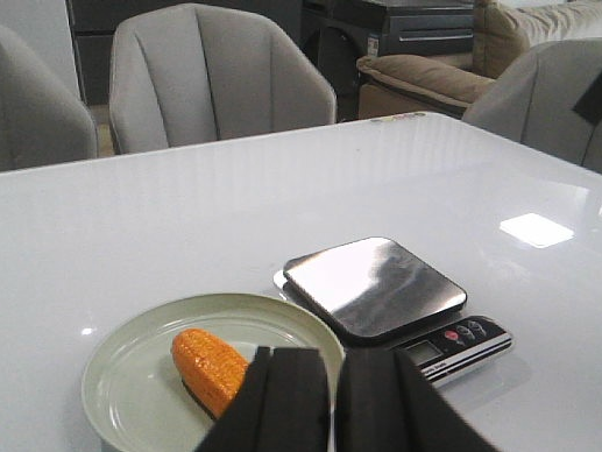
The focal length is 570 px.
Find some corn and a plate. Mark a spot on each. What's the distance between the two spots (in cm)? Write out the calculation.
Corn: at (209, 364), depth ≈ 41.9 cm
Plate: at (136, 402), depth ≈ 43.0 cm
Difference across the image ≈ 6.4 cm
Depth difference = 43.0 − 41.9 = 1.1 cm
Straight-line distance = √(difference across the image² + depth difference²) = √(6.4² + 1.1²) = 6.5 cm
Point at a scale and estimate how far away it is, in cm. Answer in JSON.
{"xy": [372, 287], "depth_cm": 53.6}
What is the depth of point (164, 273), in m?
0.608
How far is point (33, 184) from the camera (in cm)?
77.9
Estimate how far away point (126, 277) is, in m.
0.595
